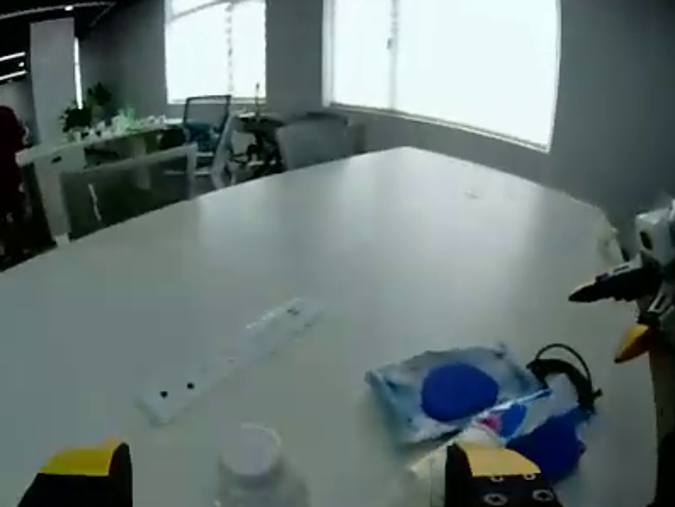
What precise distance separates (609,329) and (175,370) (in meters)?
0.706

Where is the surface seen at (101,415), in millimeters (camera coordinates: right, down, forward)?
(-285, 194, 337)

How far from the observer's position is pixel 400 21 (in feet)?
7.749

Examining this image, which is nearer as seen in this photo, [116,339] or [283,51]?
[116,339]

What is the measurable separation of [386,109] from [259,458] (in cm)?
295.3

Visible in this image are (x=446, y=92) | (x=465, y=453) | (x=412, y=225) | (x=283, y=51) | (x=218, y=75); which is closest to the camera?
(x=465, y=453)

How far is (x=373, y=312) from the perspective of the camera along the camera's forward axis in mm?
541

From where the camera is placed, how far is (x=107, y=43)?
174.54 inches

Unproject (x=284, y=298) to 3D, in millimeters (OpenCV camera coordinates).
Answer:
(-83, 71, 565)

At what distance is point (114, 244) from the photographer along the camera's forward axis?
728 millimetres

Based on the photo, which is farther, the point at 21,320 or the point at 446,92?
the point at 446,92

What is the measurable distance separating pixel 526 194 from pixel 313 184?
71.3 cm

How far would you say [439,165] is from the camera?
1303mm

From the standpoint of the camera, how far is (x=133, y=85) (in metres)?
4.486

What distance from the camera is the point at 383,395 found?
39.0 cm

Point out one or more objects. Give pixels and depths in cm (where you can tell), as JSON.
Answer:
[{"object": "blue tissue packet", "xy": [548, 443], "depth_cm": 28.4}, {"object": "coiled black cable", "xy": [565, 366]}, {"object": "white table", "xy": [340, 230], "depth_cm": 78.2}, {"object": "paper cup", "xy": [434, 477]}, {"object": "white power strip", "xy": [230, 358], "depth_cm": 44.5}, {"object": "clear water bottle", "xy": [255, 494]}]

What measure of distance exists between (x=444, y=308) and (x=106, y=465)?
0.533m

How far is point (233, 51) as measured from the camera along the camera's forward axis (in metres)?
3.474
